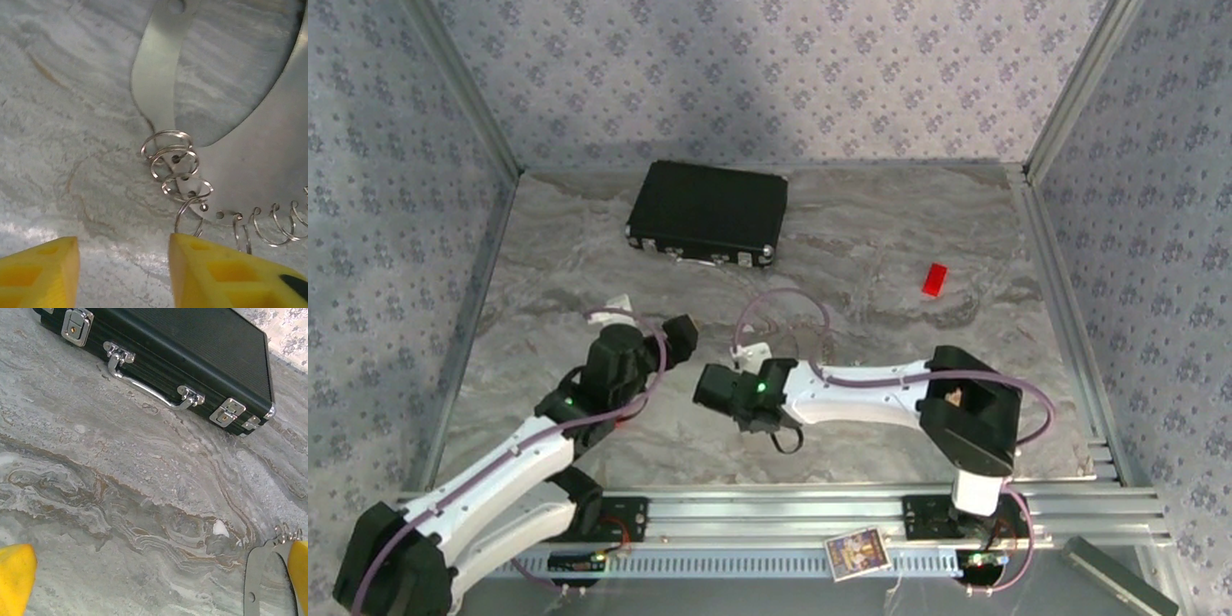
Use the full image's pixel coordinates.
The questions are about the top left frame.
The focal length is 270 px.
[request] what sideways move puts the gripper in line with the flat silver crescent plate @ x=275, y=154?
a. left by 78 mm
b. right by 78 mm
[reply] b
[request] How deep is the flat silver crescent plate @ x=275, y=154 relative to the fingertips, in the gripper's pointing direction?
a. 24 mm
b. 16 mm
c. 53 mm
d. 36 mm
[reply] c
